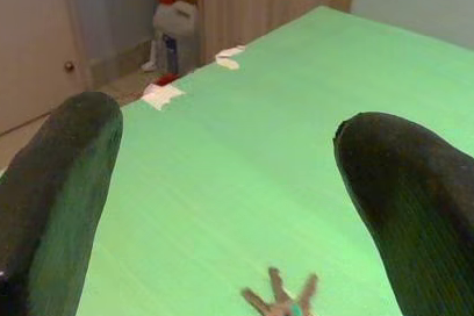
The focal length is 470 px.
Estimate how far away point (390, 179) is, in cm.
8.1
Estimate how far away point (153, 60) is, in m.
1.379
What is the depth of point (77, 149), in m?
0.077
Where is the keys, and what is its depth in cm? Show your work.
Pixel: (284, 309)
Edges: (246, 300), (311, 309)
Span in pixels = √((311 - 246)² + (309 - 300)²) = 66 px
Actual span ≈ 4.4 cm
Depth = focal length × actual span / span in pixels = 470 × 4.4 / 66 = 31.3 cm
